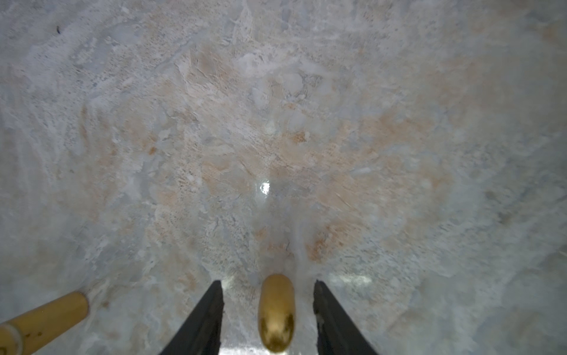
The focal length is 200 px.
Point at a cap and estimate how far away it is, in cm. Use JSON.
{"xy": [276, 314], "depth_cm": 8.5}
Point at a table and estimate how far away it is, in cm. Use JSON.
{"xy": [276, 123], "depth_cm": 12.5}
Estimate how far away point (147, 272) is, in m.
0.124
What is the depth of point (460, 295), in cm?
11.1
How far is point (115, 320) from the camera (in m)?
0.123
